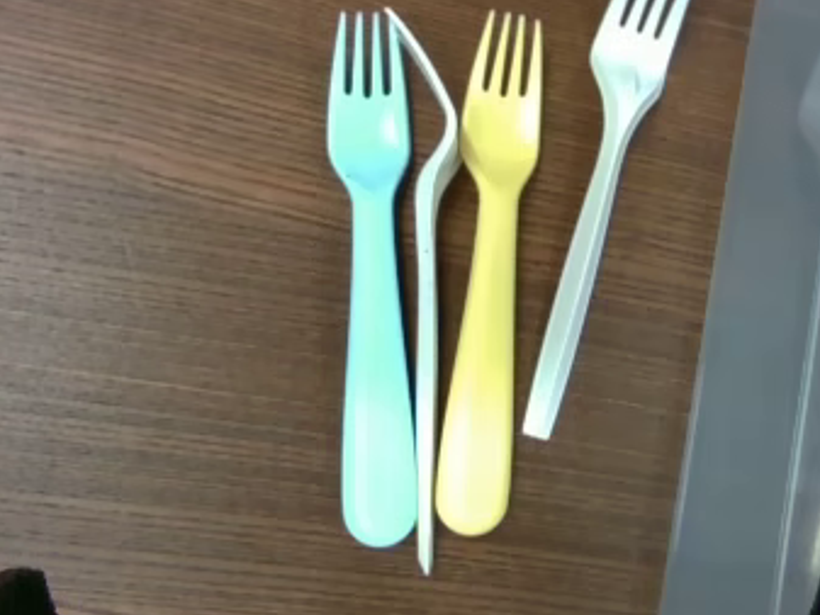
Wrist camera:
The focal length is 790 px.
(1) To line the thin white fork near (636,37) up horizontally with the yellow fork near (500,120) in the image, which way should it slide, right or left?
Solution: left
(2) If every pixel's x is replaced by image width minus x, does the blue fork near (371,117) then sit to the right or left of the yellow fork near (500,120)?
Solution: right
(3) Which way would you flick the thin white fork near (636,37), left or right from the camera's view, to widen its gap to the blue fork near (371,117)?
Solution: right
